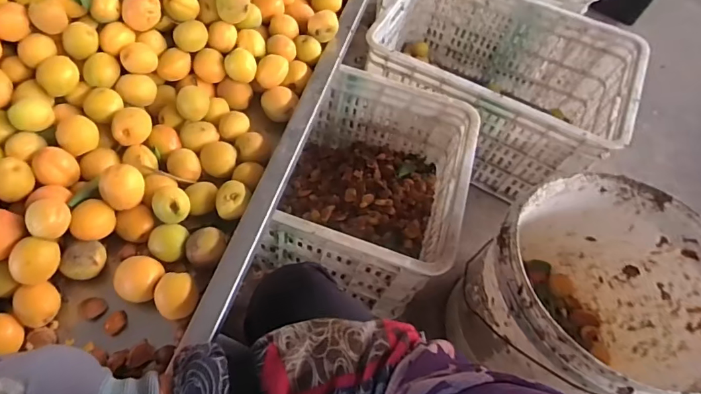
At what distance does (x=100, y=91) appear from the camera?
499 millimetres

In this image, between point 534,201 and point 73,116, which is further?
point 534,201

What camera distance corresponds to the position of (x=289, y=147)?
52.1 cm

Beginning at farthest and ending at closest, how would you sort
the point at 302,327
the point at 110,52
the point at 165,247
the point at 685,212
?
the point at 685,212, the point at 110,52, the point at 165,247, the point at 302,327

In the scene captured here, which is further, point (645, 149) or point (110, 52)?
point (645, 149)

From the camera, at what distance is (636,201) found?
0.762 m

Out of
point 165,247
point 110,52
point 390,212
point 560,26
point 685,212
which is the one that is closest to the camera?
point 165,247

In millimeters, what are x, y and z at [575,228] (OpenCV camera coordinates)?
(403, 54, 866)

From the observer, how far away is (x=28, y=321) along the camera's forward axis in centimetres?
40.6

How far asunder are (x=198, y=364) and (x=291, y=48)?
428 millimetres

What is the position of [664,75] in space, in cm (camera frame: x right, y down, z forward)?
(94.6, -37.5, 145.9)

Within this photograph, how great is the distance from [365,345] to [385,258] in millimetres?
320

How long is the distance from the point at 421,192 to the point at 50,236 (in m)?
0.691

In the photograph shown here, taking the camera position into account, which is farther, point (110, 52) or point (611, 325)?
point (611, 325)

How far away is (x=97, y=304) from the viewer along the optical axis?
0.442 metres

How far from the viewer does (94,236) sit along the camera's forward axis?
1.454 ft

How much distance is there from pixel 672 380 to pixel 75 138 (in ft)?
2.854

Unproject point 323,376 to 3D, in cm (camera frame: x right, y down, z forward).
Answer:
(-2.3, 13.7, 34.7)

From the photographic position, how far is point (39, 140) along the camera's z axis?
46.5 cm

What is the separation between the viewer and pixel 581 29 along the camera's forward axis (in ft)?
3.521

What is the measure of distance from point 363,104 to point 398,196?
20.4cm

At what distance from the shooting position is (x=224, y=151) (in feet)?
1.730

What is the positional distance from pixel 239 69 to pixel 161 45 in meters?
0.109
